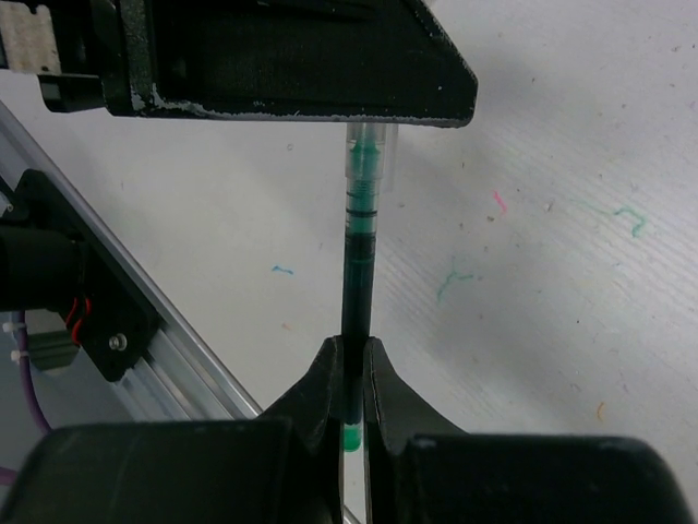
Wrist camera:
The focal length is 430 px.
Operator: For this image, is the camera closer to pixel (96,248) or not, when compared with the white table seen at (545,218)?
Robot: no
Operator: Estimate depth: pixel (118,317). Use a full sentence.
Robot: From the lens, pixel (118,317) is about 322 mm away.
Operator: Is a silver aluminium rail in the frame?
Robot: yes
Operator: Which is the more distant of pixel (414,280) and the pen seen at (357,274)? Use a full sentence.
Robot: Of the pair pixel (414,280) and the pen seen at (357,274), the one farther out is pixel (414,280).
